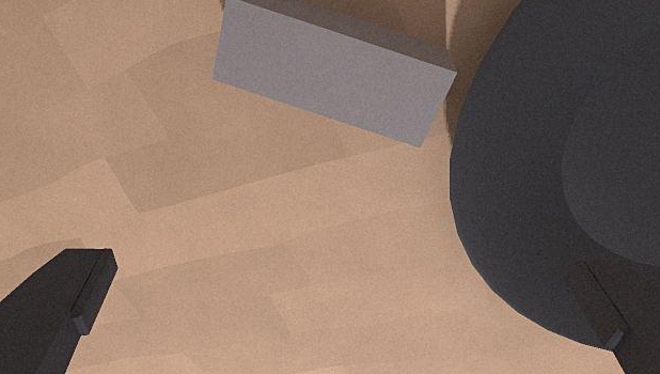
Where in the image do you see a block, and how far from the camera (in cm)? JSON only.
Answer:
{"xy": [332, 64], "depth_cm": 17.6}

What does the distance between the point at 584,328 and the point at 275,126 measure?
7.99 inches

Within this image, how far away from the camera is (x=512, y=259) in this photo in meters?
0.24

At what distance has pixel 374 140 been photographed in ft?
0.76

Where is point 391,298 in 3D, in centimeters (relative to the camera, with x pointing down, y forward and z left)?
(7.0, 28.5, -3.8)

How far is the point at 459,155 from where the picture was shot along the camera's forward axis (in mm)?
211

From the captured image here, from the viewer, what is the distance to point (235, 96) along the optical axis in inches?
8.88

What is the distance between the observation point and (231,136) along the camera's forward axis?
0.779ft

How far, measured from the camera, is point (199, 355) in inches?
13.30

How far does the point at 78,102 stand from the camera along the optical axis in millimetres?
236

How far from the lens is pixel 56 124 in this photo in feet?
0.80

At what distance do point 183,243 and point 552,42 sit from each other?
225 mm

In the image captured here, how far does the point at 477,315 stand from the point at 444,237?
64 mm

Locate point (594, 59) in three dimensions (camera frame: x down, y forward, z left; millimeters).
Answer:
(-52, 195, -108)
